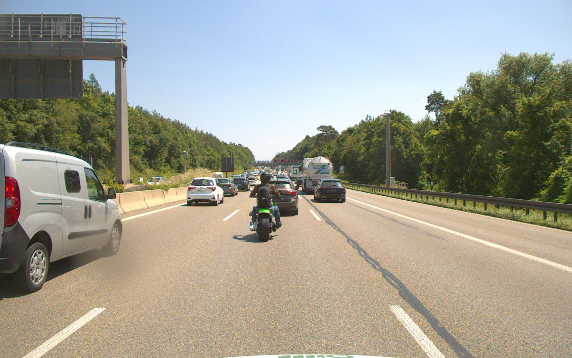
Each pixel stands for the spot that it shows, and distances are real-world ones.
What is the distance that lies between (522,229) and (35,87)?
74.5 feet

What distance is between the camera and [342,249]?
410 inches

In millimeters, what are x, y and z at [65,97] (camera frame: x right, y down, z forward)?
(-11260, -3760, 24059)

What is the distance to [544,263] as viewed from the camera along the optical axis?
889cm

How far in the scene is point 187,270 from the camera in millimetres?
7879

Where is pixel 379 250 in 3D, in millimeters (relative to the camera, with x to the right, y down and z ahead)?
(1906, 1514, 10347)

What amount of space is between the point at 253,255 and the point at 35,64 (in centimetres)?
1992

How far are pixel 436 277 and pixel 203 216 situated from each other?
12956 mm

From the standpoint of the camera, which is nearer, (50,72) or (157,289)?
(157,289)

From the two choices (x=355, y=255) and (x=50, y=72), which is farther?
(x=50, y=72)

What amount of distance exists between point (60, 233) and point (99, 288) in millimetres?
1019

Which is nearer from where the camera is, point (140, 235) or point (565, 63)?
point (140, 235)

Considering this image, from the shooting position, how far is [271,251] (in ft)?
32.6

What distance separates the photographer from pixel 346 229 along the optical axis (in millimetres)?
14432

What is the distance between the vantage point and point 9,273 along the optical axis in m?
5.73

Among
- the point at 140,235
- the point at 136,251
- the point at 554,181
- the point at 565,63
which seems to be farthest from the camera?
the point at 565,63

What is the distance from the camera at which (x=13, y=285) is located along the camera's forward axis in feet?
19.1

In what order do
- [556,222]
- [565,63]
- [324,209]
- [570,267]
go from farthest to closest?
[565,63] > [324,209] > [556,222] > [570,267]

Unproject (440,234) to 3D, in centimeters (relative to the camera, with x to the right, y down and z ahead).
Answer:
(420, 155, 1346)

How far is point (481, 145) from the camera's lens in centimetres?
5454

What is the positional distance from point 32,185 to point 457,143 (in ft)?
173

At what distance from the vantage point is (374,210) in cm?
2337

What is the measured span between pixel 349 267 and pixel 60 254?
4.64 metres
